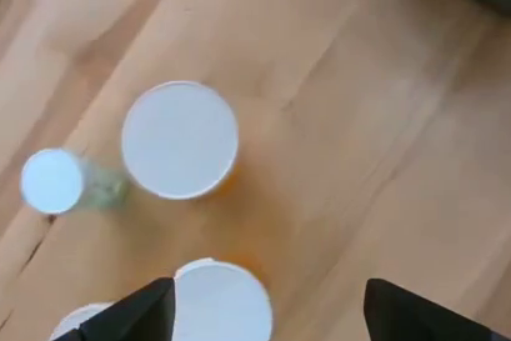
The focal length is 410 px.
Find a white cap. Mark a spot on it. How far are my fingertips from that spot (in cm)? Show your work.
Where the fingertips would meet: at (278, 298), depth ~ 11.0 cm
White cap: at (181, 129), depth ~ 15.3 cm
Ahead = object depth - fingertip depth = 15.3 - 11.0 = 4.3 cm
Right of the fingertips ~ -3.3 cm
Down from the fingertips ~ -5.6 cm
Total distance = sqrt(ahead**2 + right**2 + down**2) = sqrt(4.3**2 + (-3.3)**2 + (-5.6)**2) = 7.8 cm
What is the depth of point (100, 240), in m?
0.226
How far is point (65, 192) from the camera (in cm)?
16.1
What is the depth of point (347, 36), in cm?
21.4
